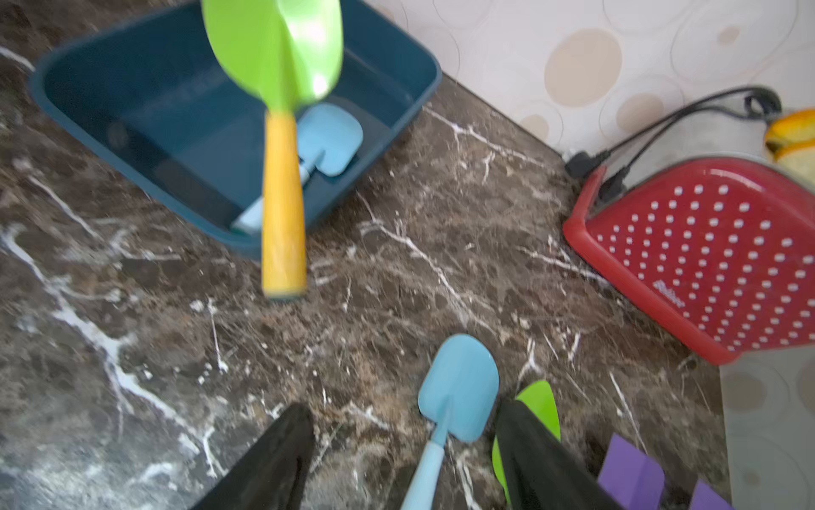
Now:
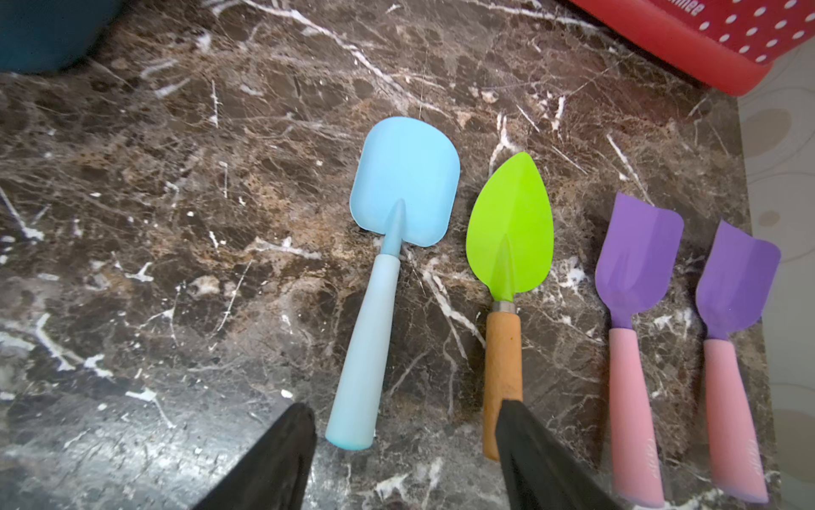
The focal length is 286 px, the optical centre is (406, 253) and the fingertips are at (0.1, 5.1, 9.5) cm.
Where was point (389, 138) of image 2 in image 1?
[454, 351]
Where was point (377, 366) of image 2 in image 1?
out of view
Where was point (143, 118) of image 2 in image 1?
[304, 297]
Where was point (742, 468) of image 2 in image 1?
out of view
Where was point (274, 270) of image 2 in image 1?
[356, 431]
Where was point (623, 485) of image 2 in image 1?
out of view
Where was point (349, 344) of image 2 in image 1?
out of view
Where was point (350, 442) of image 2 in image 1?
out of view
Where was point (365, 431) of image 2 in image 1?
out of view
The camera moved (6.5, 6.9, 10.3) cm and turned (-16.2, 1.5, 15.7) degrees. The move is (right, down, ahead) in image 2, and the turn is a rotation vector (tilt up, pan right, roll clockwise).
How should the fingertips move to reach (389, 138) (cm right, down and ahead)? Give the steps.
Match in image 1: (454, 351)
Lens distortion: small, but non-square pixels can throw off triangulation
Estimated depth ≈ 20.3 cm
Right of the camera ≈ -1.2 cm
Down from the camera ≈ -7.6 cm
From the fingertips = (right, down, depth) - fingertips = (-1.2, -7.6, 20.3) - (0.1, 5.1, 9.5) = (-1.3, -12.7, 10.8) cm
Would closing now pinch that exact spot? no
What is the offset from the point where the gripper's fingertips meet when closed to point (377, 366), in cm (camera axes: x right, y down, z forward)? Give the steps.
Match in image 1: out of view, so can't triangulate
Estimated depth ≈ 16.2 cm
Right of the camera ≈ -1.6 cm
Down from the camera ≈ 6.0 cm
From the fingertips = (right, down, depth) - fingertips = (-1.6, 6.0, 16.2) - (0.1, 5.1, 9.5) = (-1.7, 0.9, 6.7) cm
Would closing now pinch that exact spot? no
